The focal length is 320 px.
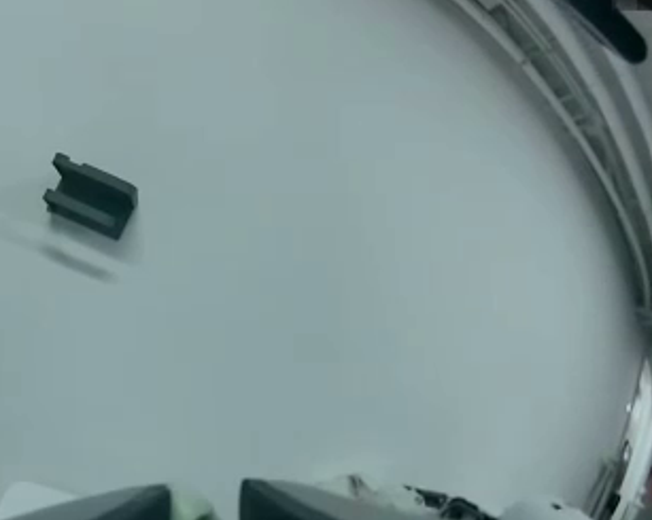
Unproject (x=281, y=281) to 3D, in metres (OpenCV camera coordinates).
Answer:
(-0.102, 0.049, 0.759)

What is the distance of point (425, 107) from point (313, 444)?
1096 millimetres

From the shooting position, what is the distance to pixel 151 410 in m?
0.564

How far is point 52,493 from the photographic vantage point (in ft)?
1.091

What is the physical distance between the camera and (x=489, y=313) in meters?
1.177

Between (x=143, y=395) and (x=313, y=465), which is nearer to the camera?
(x=143, y=395)

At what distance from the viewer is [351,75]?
3.145 ft

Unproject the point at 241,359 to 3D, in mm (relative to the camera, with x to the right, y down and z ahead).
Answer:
(-184, 226, 686)

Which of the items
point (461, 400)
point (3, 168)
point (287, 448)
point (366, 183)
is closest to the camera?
point (3, 168)

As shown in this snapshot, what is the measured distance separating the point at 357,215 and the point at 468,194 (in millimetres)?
499

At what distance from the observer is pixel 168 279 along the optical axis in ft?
2.043

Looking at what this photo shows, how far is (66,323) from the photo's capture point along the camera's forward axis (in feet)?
1.622

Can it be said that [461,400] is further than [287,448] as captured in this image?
Yes

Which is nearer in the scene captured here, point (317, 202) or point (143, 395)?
point (143, 395)

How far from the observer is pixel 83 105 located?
1.853 ft

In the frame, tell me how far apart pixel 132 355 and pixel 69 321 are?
15.9 centimetres

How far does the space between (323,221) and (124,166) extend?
0.491 metres

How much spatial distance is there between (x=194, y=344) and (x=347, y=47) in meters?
0.972

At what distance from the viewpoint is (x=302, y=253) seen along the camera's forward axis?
31.35 inches

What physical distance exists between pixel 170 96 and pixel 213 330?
561 millimetres

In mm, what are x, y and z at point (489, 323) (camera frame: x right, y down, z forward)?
(593, 203, 1175)

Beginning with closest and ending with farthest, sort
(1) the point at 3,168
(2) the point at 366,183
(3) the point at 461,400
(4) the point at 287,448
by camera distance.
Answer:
(1) the point at 3,168 → (4) the point at 287,448 → (2) the point at 366,183 → (3) the point at 461,400

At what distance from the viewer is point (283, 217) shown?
0.780m
